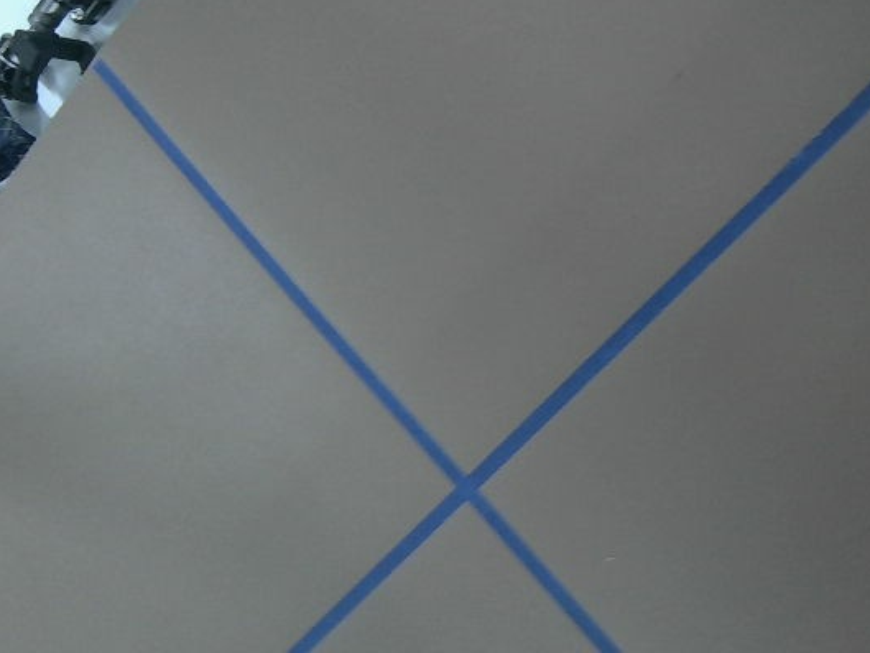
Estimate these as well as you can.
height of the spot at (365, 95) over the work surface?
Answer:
About 0 mm.
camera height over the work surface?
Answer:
About 431 mm.
